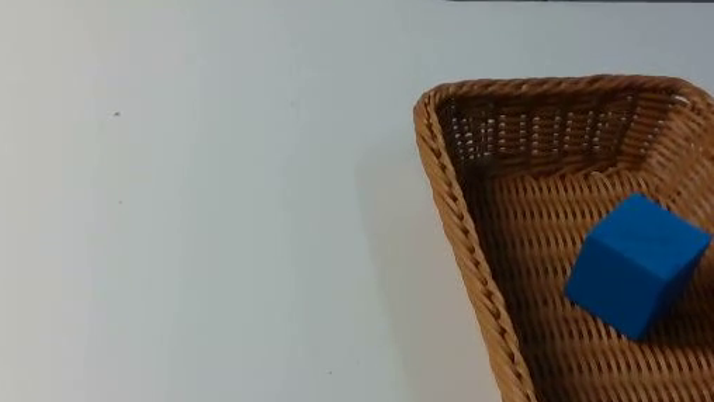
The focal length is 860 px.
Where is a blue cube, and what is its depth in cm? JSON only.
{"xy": [637, 264], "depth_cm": 46.5}
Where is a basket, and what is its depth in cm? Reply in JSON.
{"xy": [475, 242], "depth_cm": 47.3}
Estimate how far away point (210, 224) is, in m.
0.568
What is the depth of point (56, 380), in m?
0.482
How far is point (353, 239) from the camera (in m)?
0.563
